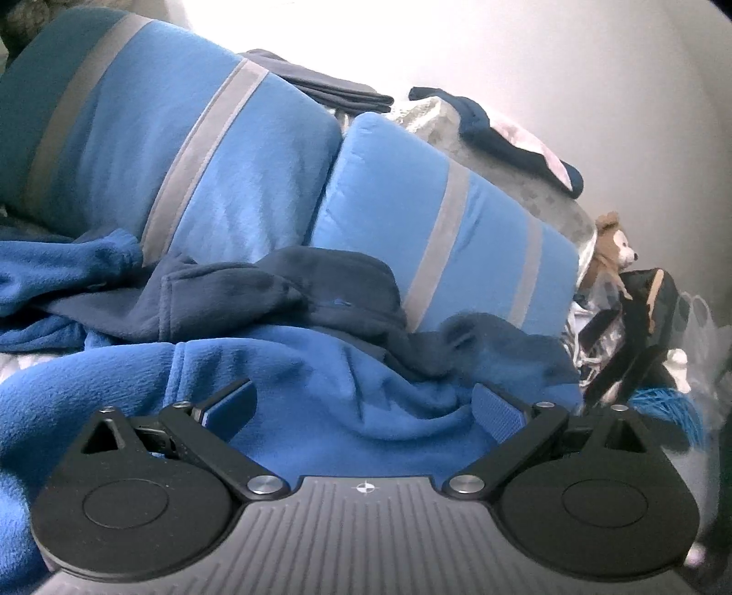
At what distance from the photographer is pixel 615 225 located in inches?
23.88

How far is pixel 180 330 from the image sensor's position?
0.21m

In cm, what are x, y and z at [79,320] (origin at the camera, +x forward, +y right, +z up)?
(18.8, -20.6, -0.8)

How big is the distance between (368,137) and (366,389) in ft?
1.06

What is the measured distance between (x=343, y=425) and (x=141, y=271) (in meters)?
0.21

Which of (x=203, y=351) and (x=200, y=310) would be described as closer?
(x=203, y=351)

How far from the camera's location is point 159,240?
35.6 centimetres

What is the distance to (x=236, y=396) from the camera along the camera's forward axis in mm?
113

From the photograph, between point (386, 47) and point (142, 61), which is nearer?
point (142, 61)

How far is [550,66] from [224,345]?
3.198 feet

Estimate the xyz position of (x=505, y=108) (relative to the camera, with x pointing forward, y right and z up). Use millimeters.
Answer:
(705, 357, 500)

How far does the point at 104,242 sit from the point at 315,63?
2.213 feet

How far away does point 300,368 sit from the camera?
24.0 cm

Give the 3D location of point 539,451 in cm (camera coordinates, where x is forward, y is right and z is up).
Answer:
(7.1, 4.3, -3.5)

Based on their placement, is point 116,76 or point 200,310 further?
point 116,76

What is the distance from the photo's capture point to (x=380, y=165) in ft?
1.38

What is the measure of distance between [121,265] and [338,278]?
0.706 feet

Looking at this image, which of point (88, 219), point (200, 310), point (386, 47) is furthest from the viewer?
point (386, 47)

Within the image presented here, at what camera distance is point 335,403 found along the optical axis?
0.812 ft

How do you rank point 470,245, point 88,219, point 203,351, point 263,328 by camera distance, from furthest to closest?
point 470,245, point 88,219, point 263,328, point 203,351

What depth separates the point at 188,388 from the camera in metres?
0.17

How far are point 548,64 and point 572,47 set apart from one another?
0.11 m

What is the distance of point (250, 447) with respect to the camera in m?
0.20
